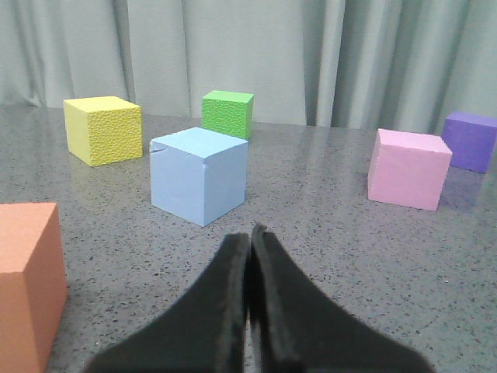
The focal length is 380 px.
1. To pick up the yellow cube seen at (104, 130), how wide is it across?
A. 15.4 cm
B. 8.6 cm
B.
